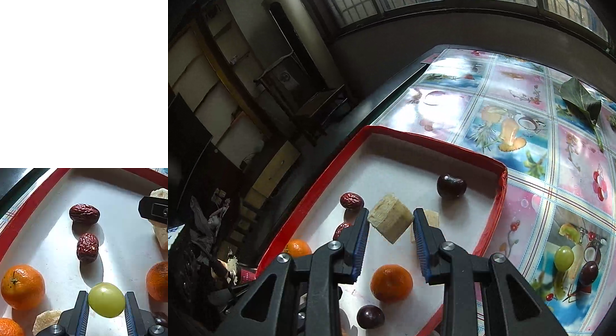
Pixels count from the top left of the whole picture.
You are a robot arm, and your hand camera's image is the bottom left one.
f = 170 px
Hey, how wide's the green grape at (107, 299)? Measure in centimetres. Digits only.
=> 2.6
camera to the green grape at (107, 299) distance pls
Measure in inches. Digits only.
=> 4.4
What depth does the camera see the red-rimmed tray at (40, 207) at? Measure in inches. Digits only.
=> 7.1
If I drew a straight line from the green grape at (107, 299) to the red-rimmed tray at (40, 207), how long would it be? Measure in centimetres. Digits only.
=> 12.9
